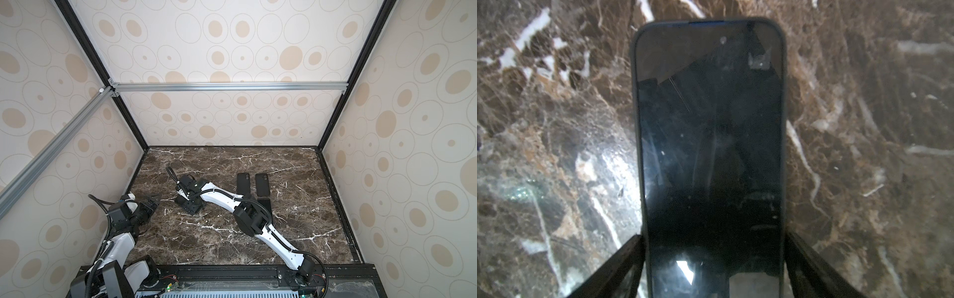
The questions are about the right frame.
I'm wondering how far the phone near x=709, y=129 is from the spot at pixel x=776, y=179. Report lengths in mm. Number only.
41
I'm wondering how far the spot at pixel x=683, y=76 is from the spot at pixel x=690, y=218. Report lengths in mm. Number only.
66
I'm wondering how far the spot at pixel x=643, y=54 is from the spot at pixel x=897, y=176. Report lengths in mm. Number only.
149
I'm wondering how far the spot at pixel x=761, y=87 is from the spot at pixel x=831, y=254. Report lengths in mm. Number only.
99
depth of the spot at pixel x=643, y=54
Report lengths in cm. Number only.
7.9
